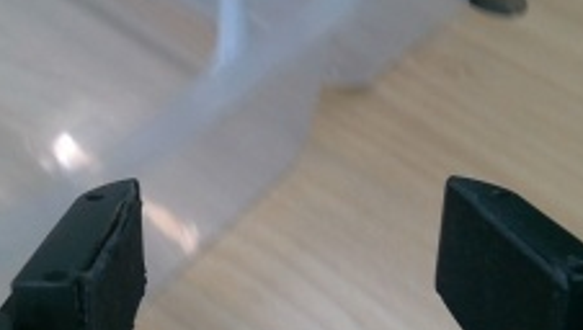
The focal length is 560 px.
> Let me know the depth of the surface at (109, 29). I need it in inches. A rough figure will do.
~12 inches
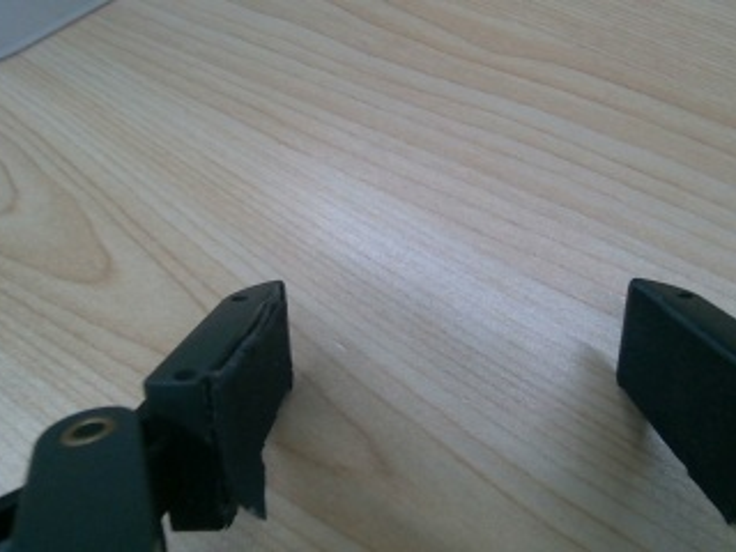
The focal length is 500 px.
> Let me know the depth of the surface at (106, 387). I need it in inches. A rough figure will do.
~4 inches
